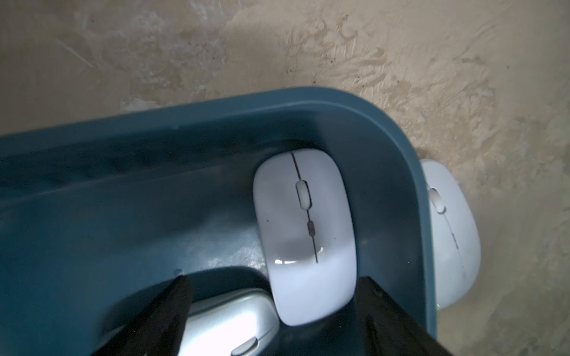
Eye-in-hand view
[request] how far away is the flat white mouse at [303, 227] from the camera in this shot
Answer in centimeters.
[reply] The depth is 11 cm.
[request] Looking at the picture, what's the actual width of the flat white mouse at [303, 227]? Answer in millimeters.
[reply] 53 mm or so.
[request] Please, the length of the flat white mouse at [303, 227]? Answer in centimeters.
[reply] My estimate is 9 cm.
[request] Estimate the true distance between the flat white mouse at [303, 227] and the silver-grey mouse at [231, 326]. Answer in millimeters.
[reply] Estimated: 70 mm.
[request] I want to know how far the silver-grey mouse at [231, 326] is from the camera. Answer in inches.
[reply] Close to 5 in.
